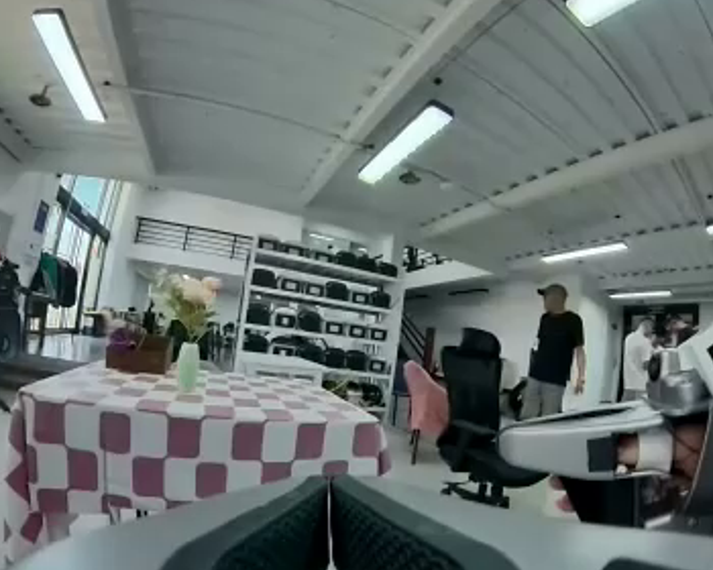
### Where in the image can you see any table? If it isn't there, say "NOT_FOUND".
x=184, y=430

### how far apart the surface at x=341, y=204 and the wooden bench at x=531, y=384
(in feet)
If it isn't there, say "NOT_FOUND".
NOT_FOUND

